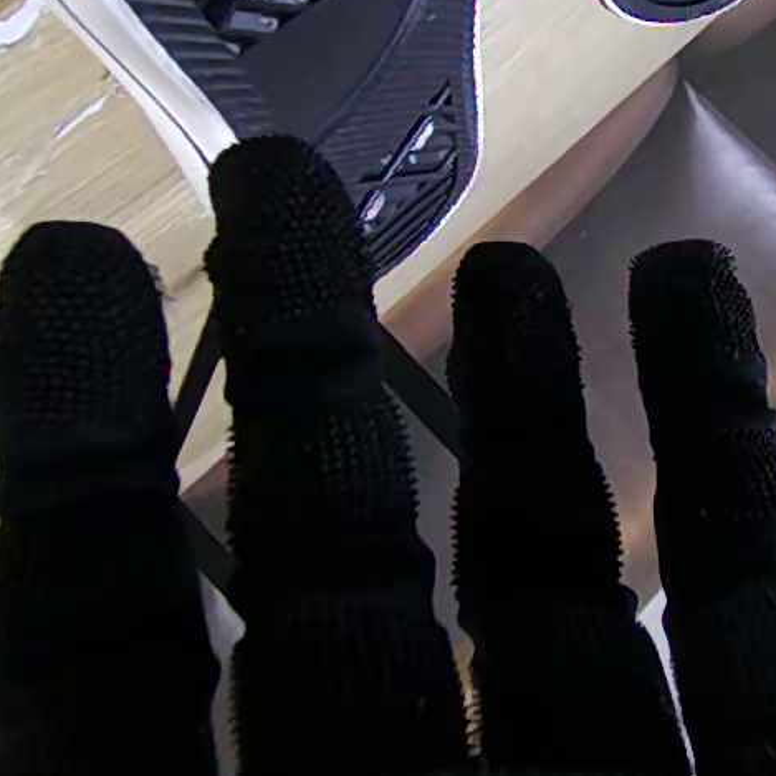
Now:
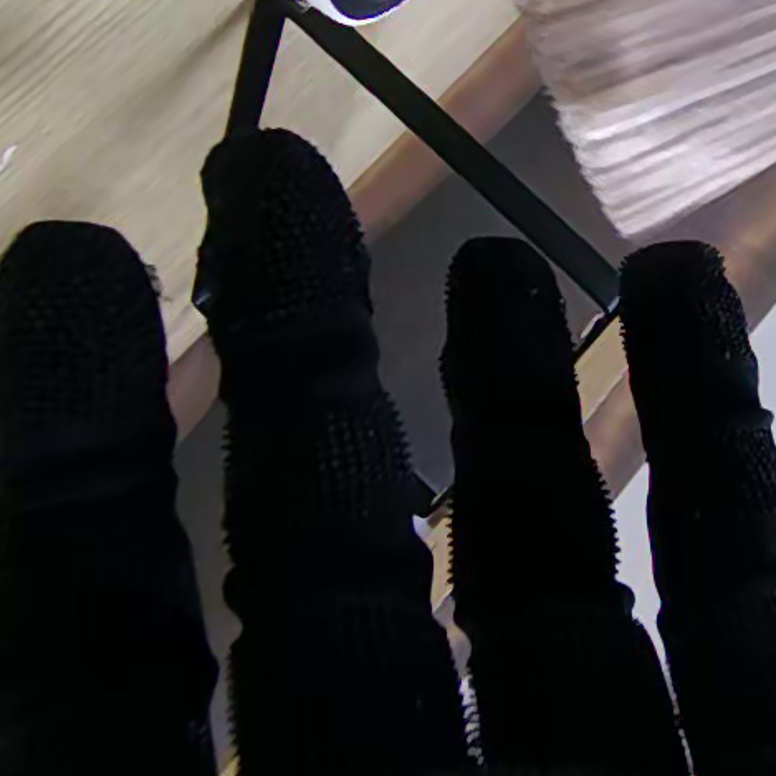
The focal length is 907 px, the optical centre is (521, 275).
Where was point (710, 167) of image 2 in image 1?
hidden
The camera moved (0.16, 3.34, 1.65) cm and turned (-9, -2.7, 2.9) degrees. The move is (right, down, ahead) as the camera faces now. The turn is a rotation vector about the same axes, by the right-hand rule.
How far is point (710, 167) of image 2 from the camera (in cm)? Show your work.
Match in image 1: hidden, so can't triangulate
Estimated depth ≈ 16.9 cm
